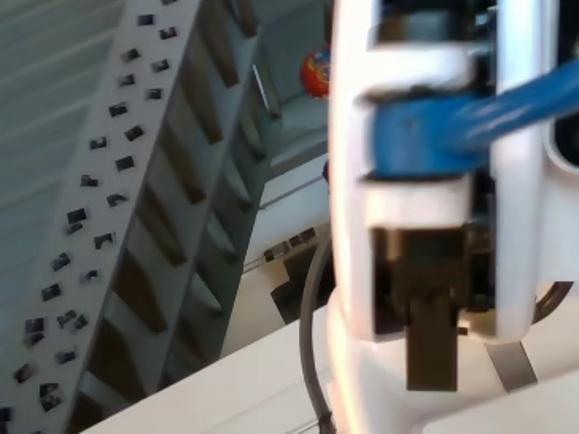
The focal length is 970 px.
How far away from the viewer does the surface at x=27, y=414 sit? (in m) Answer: approximately 2.694 m
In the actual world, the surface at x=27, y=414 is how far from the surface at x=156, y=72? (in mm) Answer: approximately 1087 mm
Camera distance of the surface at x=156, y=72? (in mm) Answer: approximately 3067 mm
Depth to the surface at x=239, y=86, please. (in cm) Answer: approximately 369.7 cm
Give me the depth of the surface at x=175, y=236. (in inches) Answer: approximately 130.0 in
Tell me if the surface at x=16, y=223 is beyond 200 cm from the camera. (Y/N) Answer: Y
